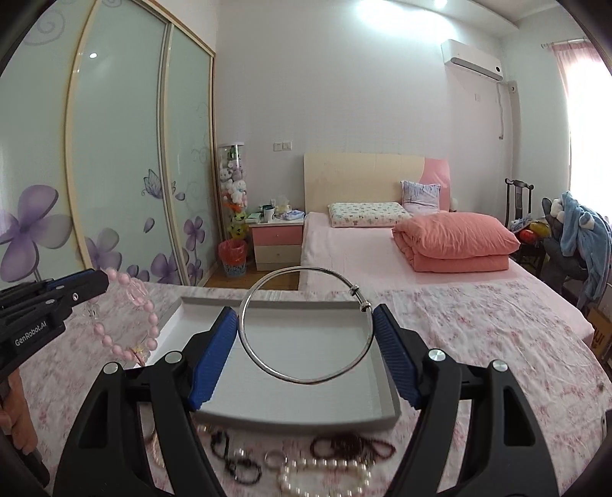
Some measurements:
pixel <335, 76> depth from viewpoint: 1.81 meters
far object pixel <176, 240> vs pixel <381, 263>: pixel <176, 240>
pixel <294, 241> depth: 2.01 meters
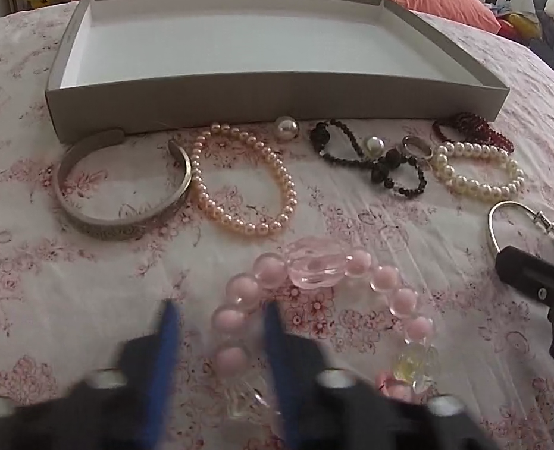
pixel <240, 397> depth from viewpoint: 0.11 meters
far object pixel <147, 142> vs pixel <71, 214>: pixel <147, 142>
pixel <394, 198> depth: 0.18 meters
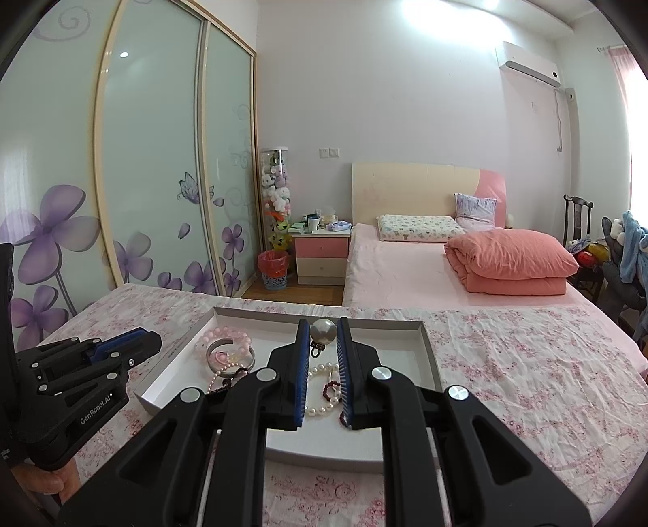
pixel <493, 242> depth from viewpoint: 1.01 meters
far object pixel <395, 289> vs pixel <462, 155>: pixel <462, 155>
pixel <399, 211> depth: 2.06 meters
